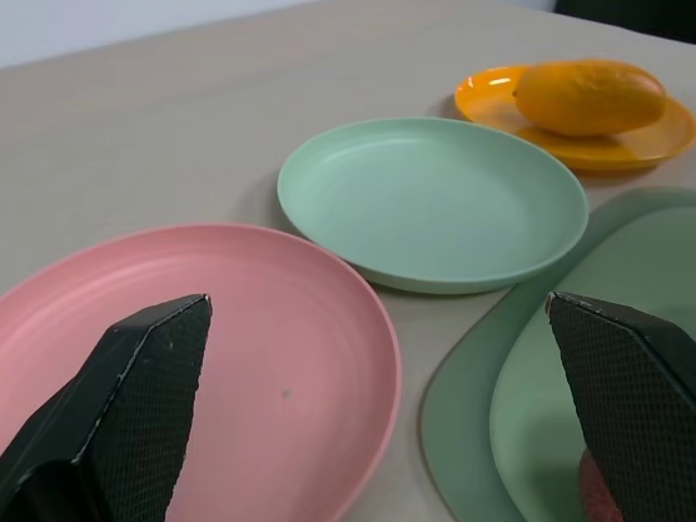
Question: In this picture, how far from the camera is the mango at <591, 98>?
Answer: 37.4 cm

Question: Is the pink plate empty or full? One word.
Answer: Empty

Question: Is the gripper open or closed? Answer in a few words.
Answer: It is open.

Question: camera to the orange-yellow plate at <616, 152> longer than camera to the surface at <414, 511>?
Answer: Yes

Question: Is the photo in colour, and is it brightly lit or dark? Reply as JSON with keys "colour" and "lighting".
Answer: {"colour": true, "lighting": "bright"}

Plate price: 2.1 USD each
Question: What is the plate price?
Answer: The plate price is 2.1 USD each.

